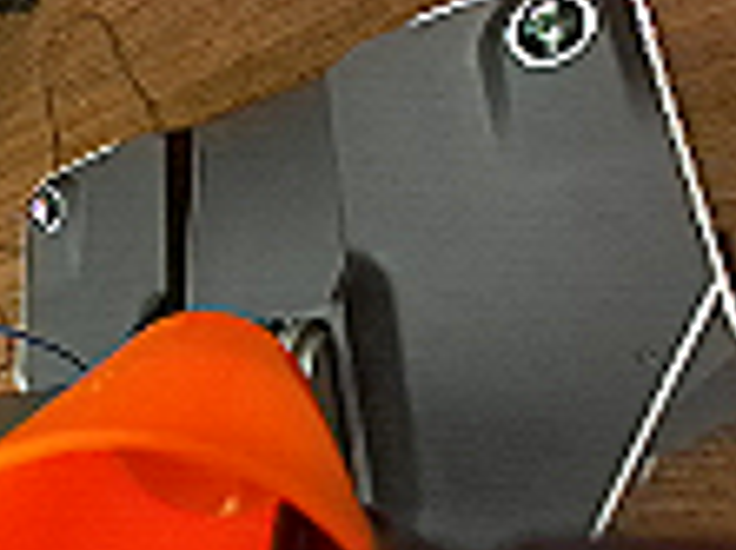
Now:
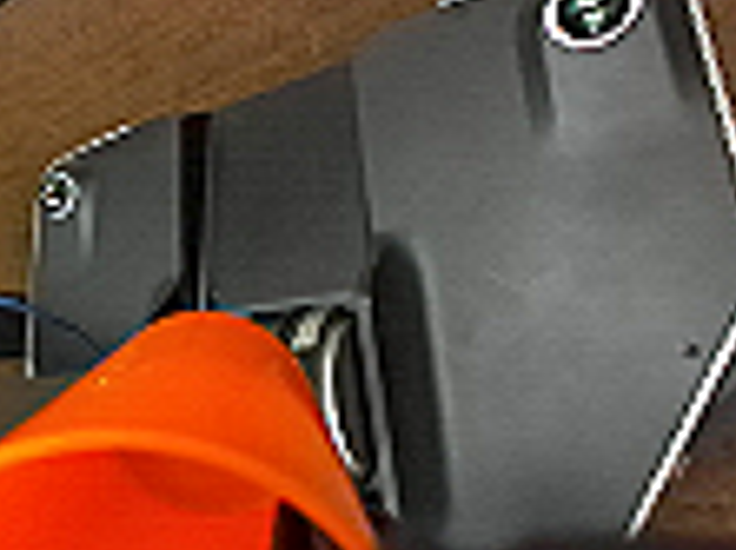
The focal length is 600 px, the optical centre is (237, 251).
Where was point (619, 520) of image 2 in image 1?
[581, 520]
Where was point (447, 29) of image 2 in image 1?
[416, 48]
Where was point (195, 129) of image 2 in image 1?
[180, 145]
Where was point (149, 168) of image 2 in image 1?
[133, 184]
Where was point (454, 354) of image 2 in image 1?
[425, 363]
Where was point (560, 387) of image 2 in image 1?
[524, 394]
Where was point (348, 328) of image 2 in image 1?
[322, 341]
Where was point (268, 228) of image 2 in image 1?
[249, 241]
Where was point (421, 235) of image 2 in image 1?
[392, 249]
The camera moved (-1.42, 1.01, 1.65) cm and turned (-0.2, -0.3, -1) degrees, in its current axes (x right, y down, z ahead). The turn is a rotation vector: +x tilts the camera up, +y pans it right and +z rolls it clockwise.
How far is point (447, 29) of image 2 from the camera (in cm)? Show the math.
Match in image 1: (416, 48)
Lens distortion: small
With the camera's turn undone = (416, 48) rotated by (0.2, 0.3, 1) degrees = (423, 49)
Disparity in x = 423 - 447 = -24 px
Pixels from centre = 423 - 237 = 186 px
Depth = (focal length × move right - pixels from centre × move ahead) / disparity = (600 × (-1.42) - 186 × 1.65) / (-24) = (-852 - 306.9) / (-24) = -1158.9 / (-24) = 48.3 cm
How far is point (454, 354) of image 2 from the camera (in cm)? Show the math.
Match in image 1: (425, 363)
Lens distortion: small
With the camera's turn undone = (425, 363) rotated by (0.2, 0.3, 1) degrees = (426, 364)
Disparity in x = 426 - 454 = -28 px
Pixels from centre = 426 - 237 = 189 px
Depth = (focal length × move right - pixels from centre × move ahead) / disparity = (600 × (-1.42) - 189 × 1.65) / (-28) = (-852 - 311.85) / (-28) = -1163.85 / (-28) = 41.6 cm
